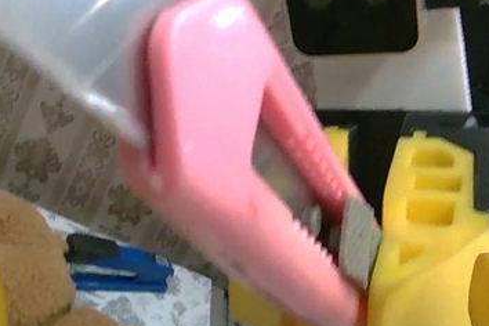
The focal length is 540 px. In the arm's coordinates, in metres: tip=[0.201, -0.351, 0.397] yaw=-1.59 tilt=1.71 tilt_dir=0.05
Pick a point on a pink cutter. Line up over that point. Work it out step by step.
Pink cutter: at (195, 177)
Going straight down, the gripper lands at: (233, 286)
Offset right in the image ≈ -0.019 m
Offset up in the image ≈ -0.035 m, ignoring height (the point only appears above the landing spot because of the viewpoint)
Image right, in the arm's axes = (cos(yaw), sin(yaw)) = (cos(-1.59), sin(-1.59)) = (-0.019, -1.000)
Image up, in the arm's axes = (-sin(yaw), cos(yaw)) = (1.000, -0.019)
Move = offset right · image right + offset up · image up = -0.019 · (-0.019, -1.000) + (-0.035) · (1.000, -0.019) = (-0.035, 0.020) m
Target = tip + move = (0.201, -0.351) + (-0.035, 0.020) = (0.166, -0.331) m
Length of the move = √((-0.035)² + 0.020²) = 0.040 m
Lined up before the move (within 0.02 m)? 0.040 ≥ 0.02, so no
